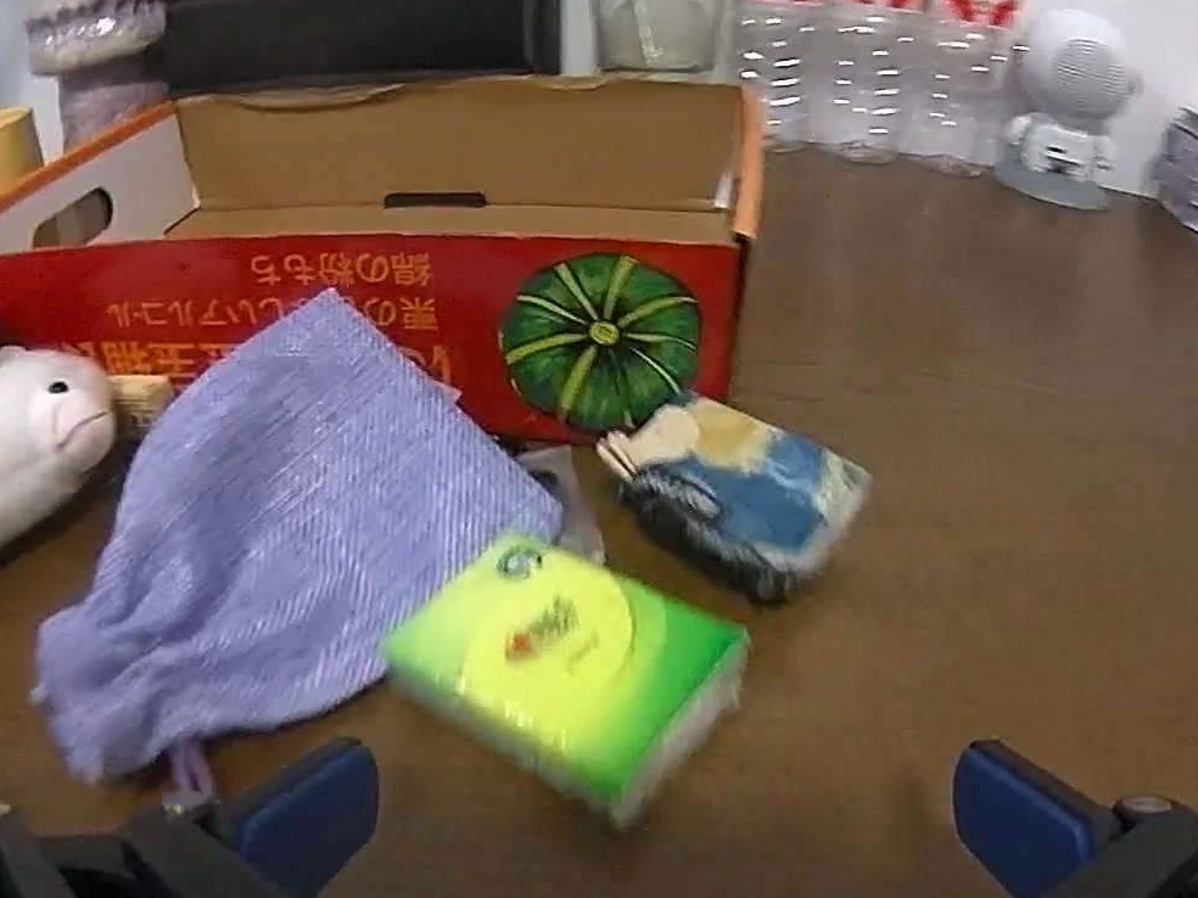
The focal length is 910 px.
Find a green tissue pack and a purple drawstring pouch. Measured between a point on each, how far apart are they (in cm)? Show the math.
Green tissue pack: at (583, 674), depth ≈ 18.7 cm
Purple drawstring pouch: at (313, 487), depth ≈ 21.5 cm
Difference in the image plane ≈ 8.2 cm
Depth difference = 21.5 − 18.7 = 2.8 cm
Straight-line distance = √(difference in the image plane² + depth difference²) = √(8.2² + 2.8²) = 8.7 cm
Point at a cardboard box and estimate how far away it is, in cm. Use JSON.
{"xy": [475, 185], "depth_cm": 45.1}
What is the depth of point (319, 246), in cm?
24.1
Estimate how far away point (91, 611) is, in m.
0.181
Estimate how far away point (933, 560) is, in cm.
25.2
